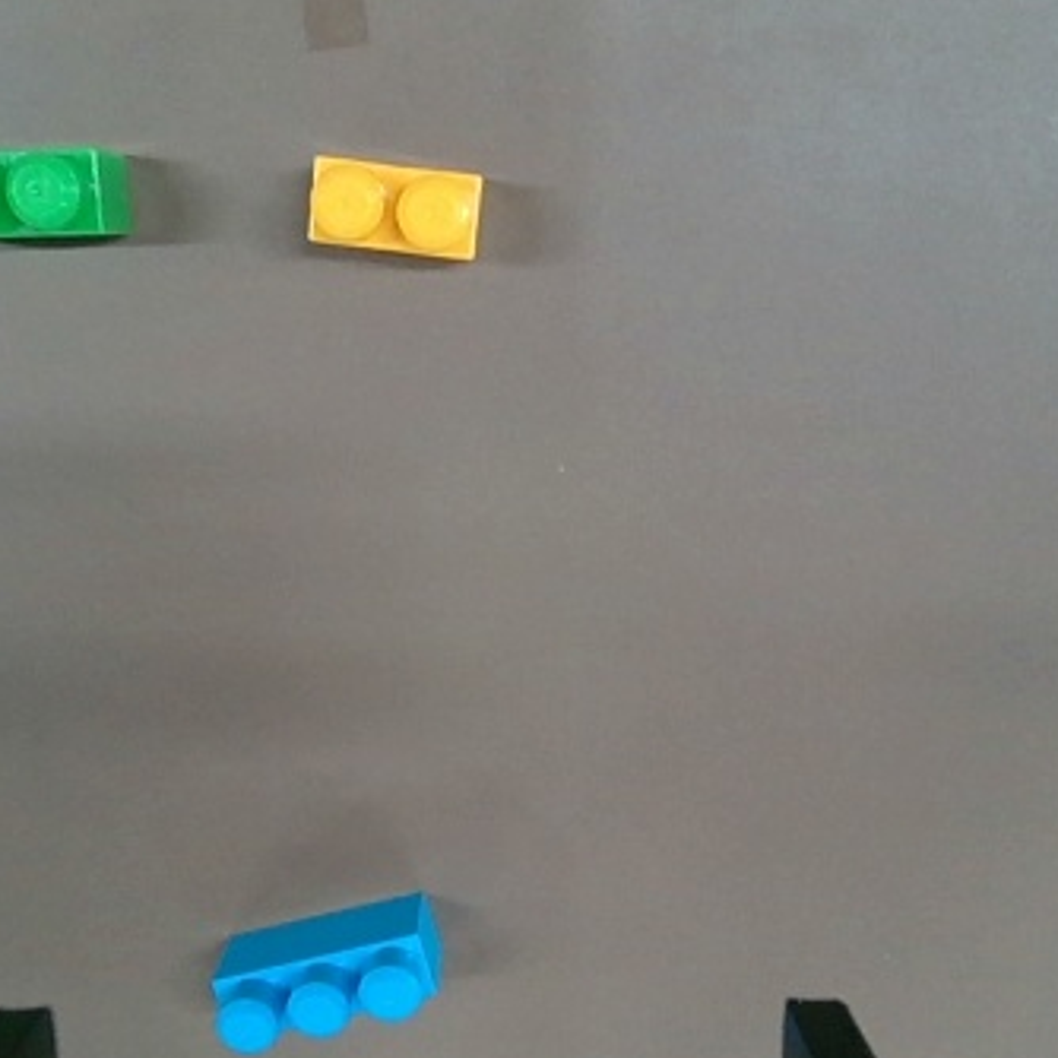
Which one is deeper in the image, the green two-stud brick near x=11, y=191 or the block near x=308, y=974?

block

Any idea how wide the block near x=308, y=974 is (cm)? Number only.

5.4

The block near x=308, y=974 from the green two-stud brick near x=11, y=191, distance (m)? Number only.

0.343

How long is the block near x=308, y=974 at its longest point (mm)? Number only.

100

